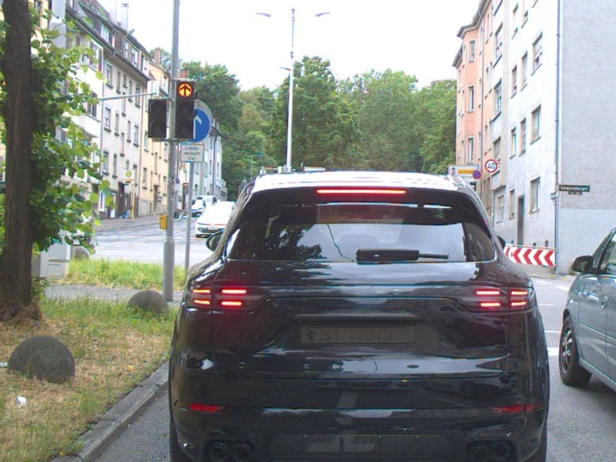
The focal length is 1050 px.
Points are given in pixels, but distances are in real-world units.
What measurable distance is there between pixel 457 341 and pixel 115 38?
250 feet

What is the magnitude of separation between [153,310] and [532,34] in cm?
3385

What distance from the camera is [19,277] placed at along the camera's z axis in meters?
10.0

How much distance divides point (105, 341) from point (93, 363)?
95 centimetres

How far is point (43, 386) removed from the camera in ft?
25.2

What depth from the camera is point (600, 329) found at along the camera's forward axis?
8177mm

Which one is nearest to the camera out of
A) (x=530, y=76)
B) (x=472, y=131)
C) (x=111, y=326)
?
(x=111, y=326)

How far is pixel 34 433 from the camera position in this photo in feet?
19.9

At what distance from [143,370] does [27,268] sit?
188 centimetres

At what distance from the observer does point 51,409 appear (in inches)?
275

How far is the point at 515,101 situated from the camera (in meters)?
47.7

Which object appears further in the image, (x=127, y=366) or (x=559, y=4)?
(x=559, y=4)

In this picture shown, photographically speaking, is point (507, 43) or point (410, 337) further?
point (507, 43)

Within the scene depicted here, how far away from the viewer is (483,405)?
4.78 metres

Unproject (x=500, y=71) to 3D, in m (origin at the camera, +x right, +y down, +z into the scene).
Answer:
(9.57, -7.58, 51.79)

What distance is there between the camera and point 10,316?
9.95 m

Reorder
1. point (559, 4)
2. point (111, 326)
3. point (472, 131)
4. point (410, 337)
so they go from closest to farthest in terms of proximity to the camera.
point (410, 337) < point (111, 326) < point (559, 4) < point (472, 131)

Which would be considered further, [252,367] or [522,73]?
[522,73]

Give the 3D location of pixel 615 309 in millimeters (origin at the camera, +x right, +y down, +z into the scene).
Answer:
(2277, 559, 7706)

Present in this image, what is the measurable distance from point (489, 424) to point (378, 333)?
65cm

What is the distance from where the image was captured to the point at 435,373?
4.83 m

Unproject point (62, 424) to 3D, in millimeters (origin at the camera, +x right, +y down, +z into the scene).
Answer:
(-1479, 1114, 6505)

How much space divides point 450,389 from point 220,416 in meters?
1.08
